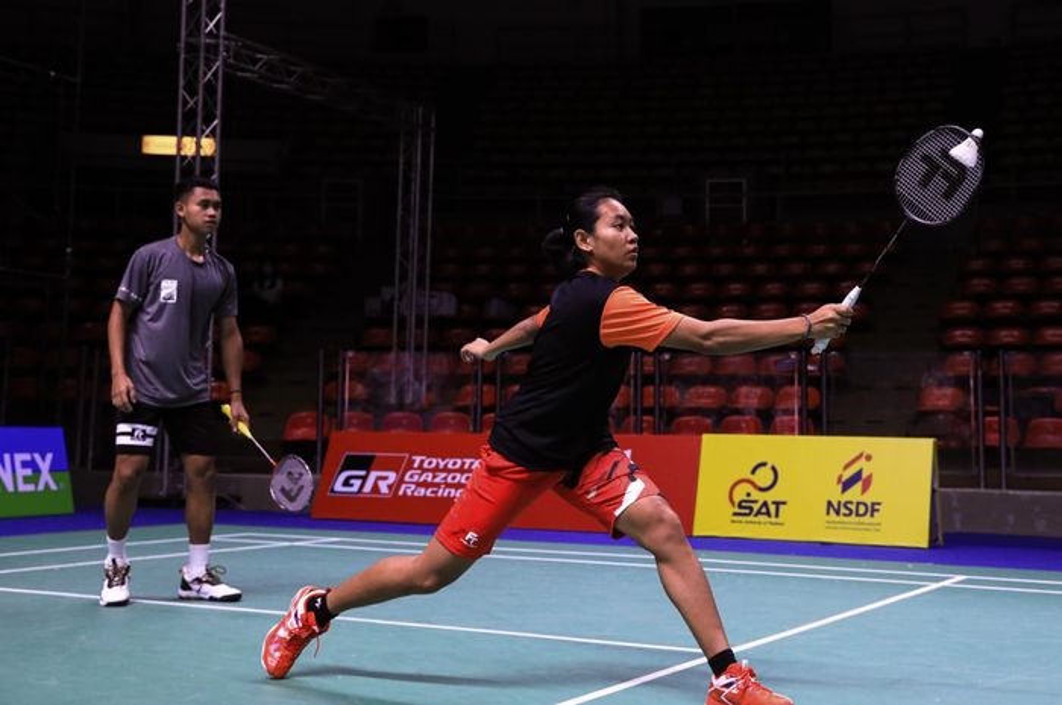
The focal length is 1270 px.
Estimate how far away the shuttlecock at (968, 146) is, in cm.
482.0
